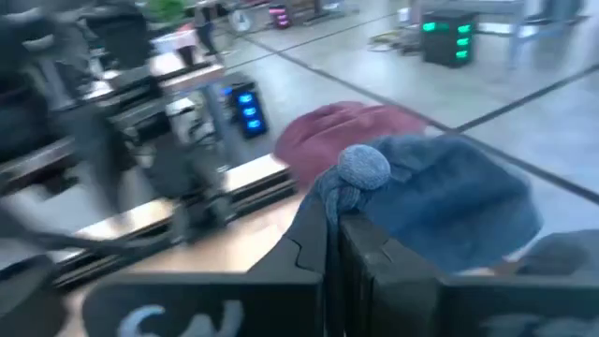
Tell me how far into the scene the spot at (526, 92) sits, measured from the camera. Report lengths in cm. -> Close to 241 cm.
From this vantage point, how far off is the spot at (171, 259)? Report lengths in cm. -> 57 cm, roughly.
distance from camera to the spot at (486, 40)? Report lengths in cm. -> It's 345 cm away.
How far are the spot at (80, 248) and the spot at (486, 40) from each other? Report lengths in cm. -> About 417 cm, straight-line.
Camera-to-spot at (333, 227) range? Report lengths in cm. -> The depth is 9 cm.
Roughly how far is the spot at (171, 259) from the spot at (333, 227) in the actual scene? Report lengths in cm. -> Straight line: 57 cm.
dist the spot at (517, 29) to the spot at (526, 92)? Report lengths in cm. -> Approximately 84 cm.
